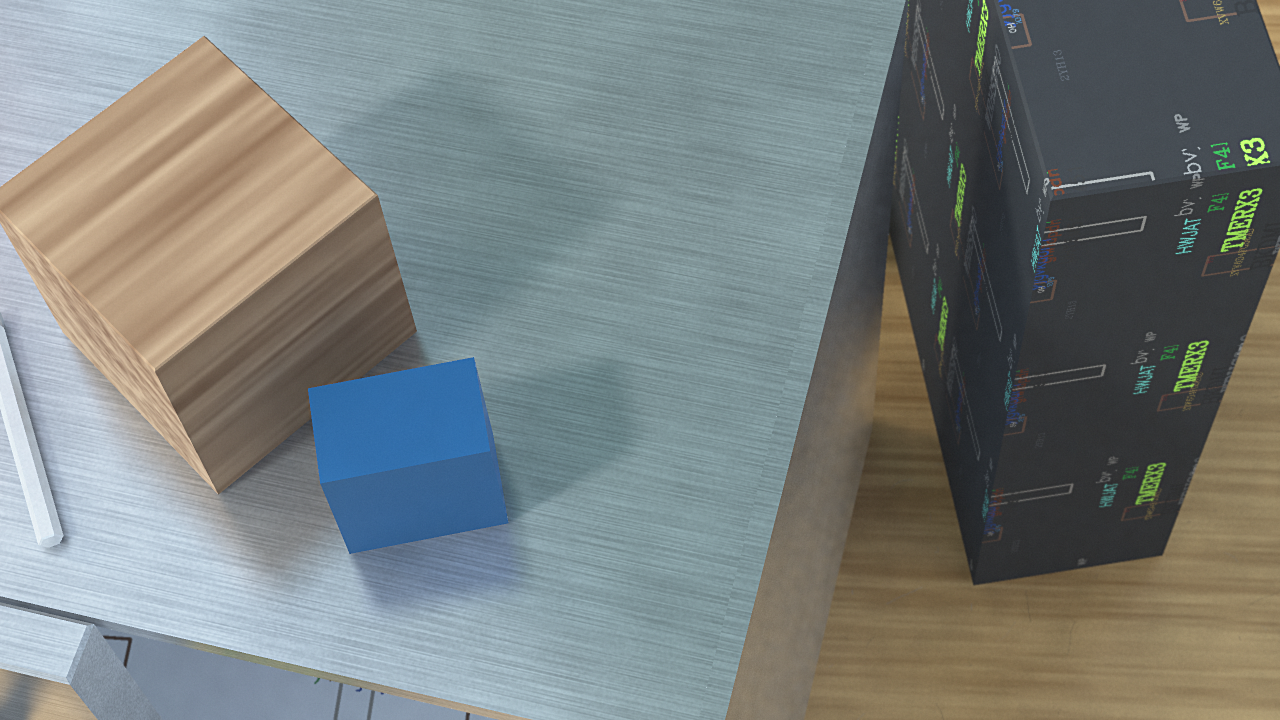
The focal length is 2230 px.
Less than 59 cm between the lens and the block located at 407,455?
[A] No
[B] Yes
[B]
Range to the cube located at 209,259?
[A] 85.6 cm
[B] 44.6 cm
[B]
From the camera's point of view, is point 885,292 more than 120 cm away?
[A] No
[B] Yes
[A]
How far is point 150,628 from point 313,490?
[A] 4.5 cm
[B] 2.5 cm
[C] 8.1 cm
[A]
